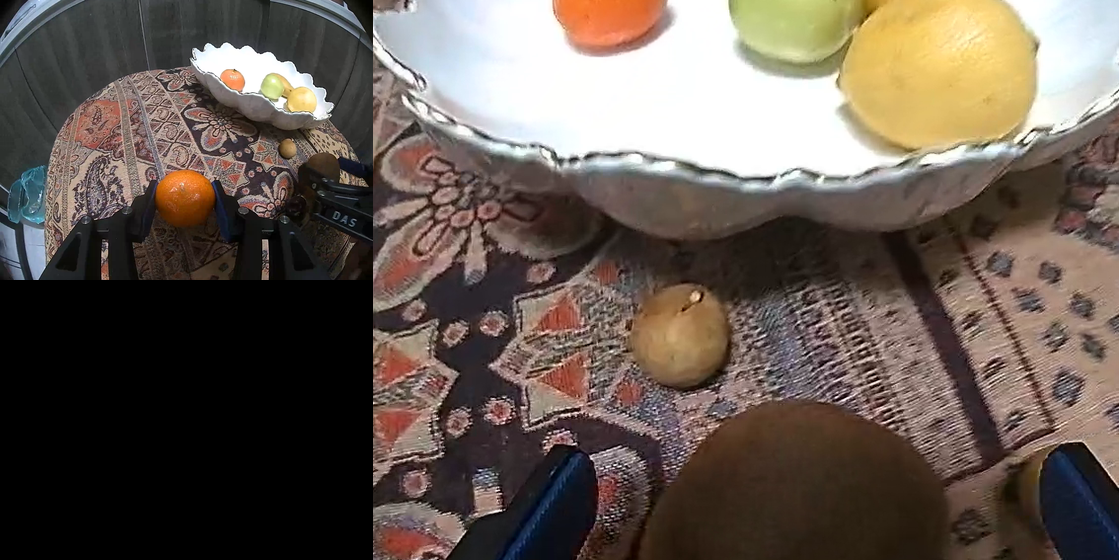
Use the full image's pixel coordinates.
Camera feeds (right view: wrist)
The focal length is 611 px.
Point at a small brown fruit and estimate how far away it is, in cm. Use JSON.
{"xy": [678, 336], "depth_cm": 14.5}
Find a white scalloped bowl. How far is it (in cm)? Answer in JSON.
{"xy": [710, 177], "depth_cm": 11.3}
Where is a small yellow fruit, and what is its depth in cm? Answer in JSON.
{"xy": [1021, 484], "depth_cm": 14.0}
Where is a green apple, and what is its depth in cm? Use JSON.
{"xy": [794, 0], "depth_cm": 19.2}
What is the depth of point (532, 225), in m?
0.188
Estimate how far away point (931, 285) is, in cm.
18.0
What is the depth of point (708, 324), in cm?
15.0
